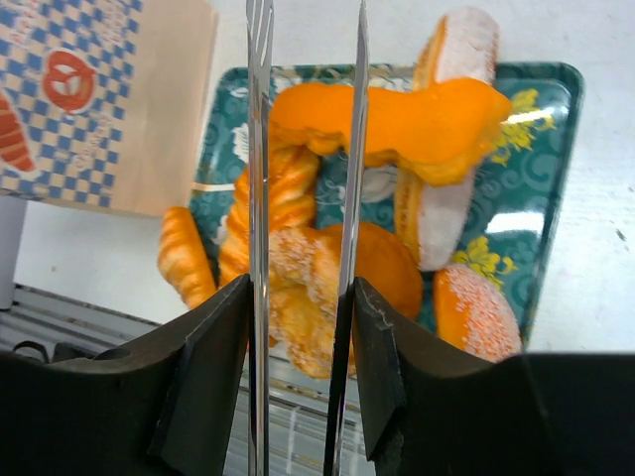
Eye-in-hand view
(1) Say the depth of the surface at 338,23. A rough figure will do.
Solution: 42 cm.
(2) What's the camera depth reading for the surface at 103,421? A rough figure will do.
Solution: 5 cm.
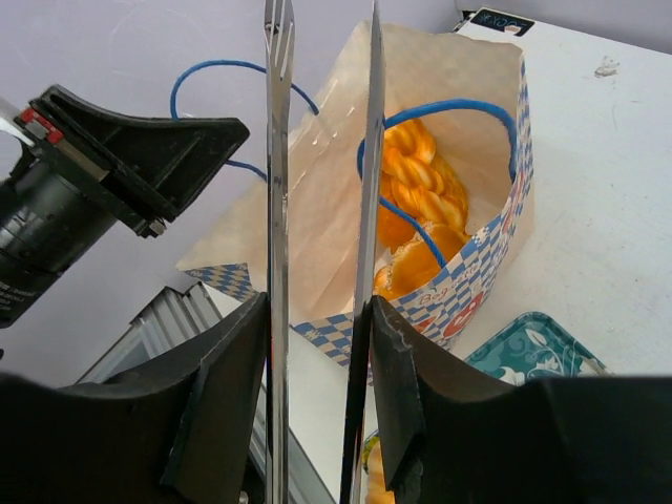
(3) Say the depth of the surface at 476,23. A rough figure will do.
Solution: 72 cm.
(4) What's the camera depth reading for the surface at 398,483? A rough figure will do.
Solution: 8 cm.
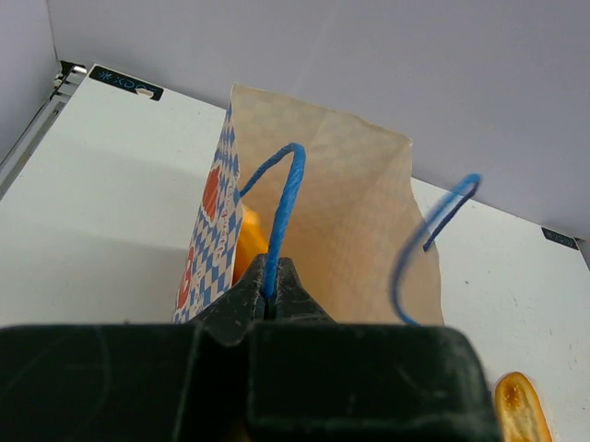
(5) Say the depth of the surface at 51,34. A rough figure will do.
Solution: 55 cm.
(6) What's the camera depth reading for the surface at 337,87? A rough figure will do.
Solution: 61 cm.
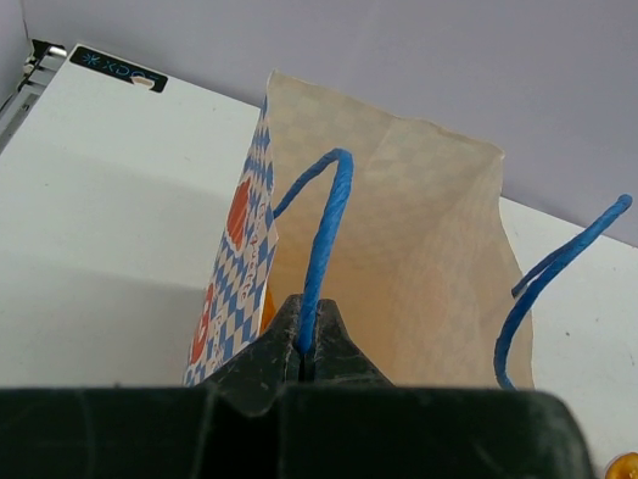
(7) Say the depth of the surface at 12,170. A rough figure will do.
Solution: 49 cm.
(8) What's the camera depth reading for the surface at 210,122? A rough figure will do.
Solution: 61 cm.
